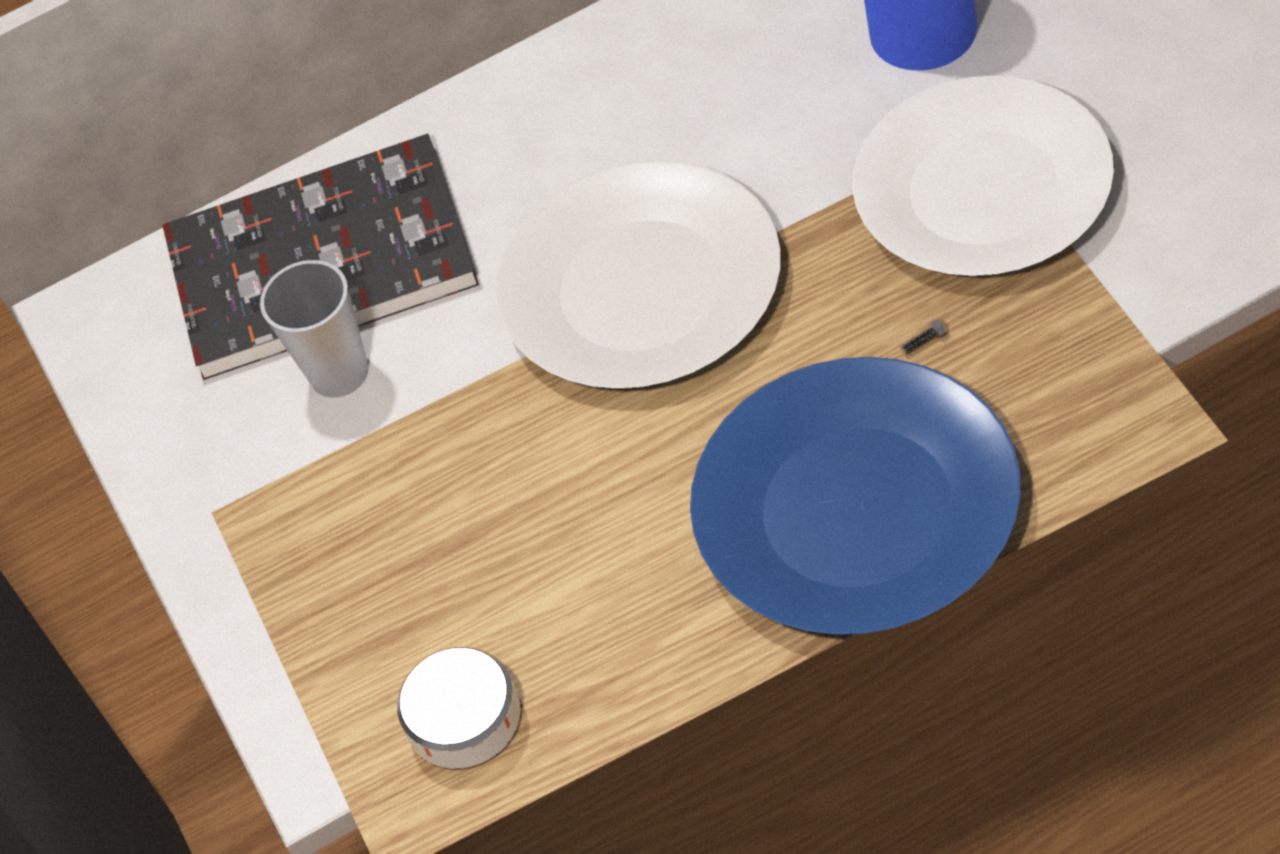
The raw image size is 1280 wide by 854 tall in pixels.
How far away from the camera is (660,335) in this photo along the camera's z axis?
6.804 feet

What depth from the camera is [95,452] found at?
211.5 cm

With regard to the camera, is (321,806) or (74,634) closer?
(321,806)

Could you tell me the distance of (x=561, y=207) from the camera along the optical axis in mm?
2151

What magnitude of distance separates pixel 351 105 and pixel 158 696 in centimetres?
84.8

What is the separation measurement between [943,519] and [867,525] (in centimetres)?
5.6

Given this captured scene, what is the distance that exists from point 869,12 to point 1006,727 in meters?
0.895

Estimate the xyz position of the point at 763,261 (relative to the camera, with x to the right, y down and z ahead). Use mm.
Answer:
(98, -131, 2081)

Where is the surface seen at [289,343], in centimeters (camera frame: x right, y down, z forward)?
(-27.1, -6.5, 203.7)

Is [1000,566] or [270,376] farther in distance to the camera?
[1000,566]

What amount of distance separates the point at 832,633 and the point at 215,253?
65.3cm

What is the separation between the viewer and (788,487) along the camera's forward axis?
197.0cm

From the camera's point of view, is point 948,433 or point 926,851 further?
point 926,851

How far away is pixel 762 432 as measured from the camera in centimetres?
199.1

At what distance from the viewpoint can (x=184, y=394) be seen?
6.997ft

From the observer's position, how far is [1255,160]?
81.69 inches

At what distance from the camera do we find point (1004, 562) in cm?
286.5
